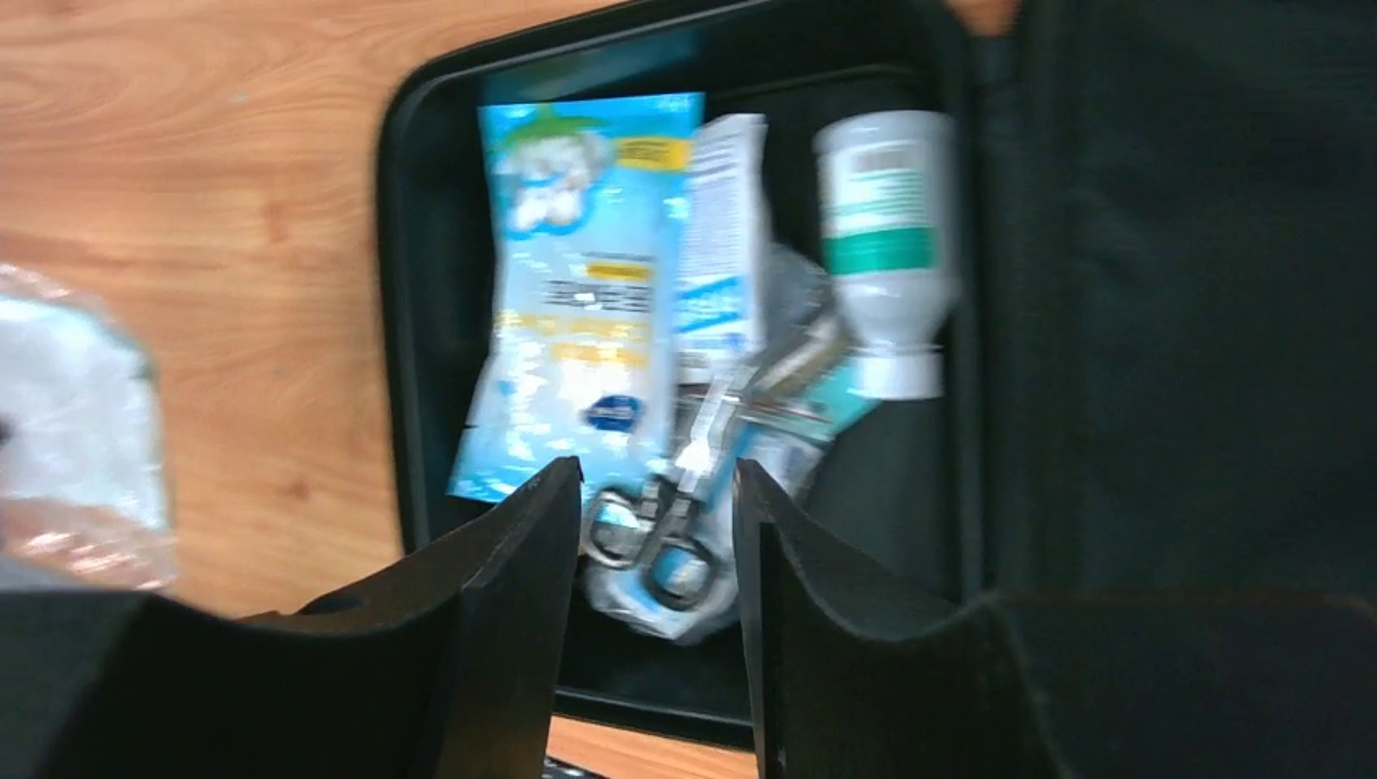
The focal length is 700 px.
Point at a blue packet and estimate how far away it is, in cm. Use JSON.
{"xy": [585, 154], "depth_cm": 28.6}
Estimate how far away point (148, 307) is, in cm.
47.9
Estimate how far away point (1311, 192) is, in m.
0.229
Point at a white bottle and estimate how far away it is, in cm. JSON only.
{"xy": [887, 153], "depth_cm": 23.8}
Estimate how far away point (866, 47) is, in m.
0.259
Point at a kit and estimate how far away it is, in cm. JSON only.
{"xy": [1135, 453], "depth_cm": 25.0}
